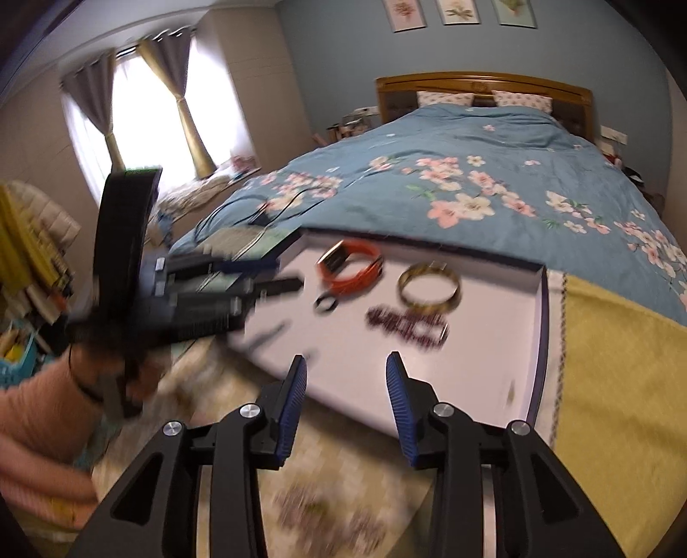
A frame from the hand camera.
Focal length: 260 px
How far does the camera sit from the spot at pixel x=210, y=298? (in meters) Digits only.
0.144
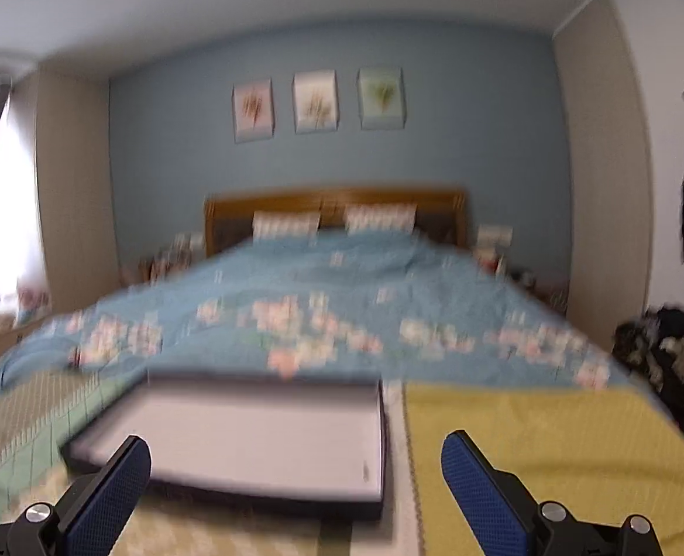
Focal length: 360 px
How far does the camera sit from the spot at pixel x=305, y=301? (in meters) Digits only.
1.031
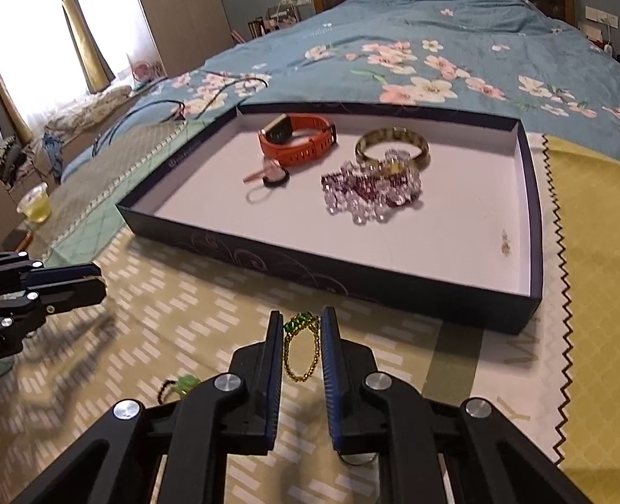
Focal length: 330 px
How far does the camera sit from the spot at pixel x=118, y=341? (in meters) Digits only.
0.181
